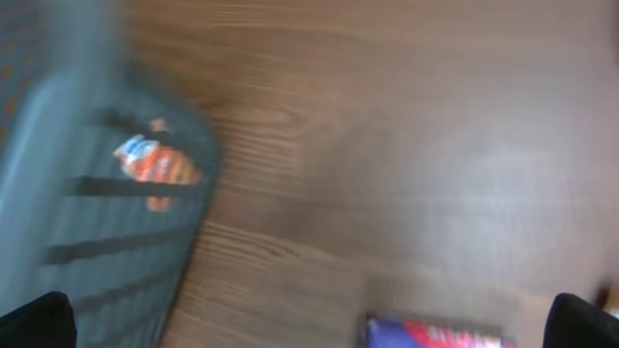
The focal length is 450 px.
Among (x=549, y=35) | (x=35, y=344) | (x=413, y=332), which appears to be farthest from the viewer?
(x=549, y=35)

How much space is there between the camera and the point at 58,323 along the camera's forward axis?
0.083m

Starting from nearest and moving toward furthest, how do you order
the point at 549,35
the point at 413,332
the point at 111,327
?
1. the point at 111,327
2. the point at 413,332
3. the point at 549,35

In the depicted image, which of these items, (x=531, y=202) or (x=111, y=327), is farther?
(x=531, y=202)

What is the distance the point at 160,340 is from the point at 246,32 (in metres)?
0.324

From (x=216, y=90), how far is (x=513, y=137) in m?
0.298

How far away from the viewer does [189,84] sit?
1.562 ft

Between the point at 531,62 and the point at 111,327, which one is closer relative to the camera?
the point at 111,327

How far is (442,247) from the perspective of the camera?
420 mm

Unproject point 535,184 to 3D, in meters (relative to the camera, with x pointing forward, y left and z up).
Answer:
(0.412, -0.206, -0.009)

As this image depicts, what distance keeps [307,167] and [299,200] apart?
0.034 m

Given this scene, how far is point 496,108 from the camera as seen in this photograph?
423 mm

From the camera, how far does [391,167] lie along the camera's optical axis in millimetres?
434

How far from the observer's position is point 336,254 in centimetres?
43.5

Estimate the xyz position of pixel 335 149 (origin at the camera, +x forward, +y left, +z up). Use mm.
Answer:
(445, -25, 24)

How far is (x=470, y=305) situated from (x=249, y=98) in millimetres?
292

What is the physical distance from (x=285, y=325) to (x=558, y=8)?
15.72 inches

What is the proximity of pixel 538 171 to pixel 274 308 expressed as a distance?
0.914 ft

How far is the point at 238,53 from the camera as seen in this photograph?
0.471 m

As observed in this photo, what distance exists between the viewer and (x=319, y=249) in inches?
17.23

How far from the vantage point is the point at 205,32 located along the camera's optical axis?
47.9cm

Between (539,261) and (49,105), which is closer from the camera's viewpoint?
(539,261)

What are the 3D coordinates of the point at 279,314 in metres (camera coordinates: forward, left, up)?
(0.438, 0.029, -0.135)
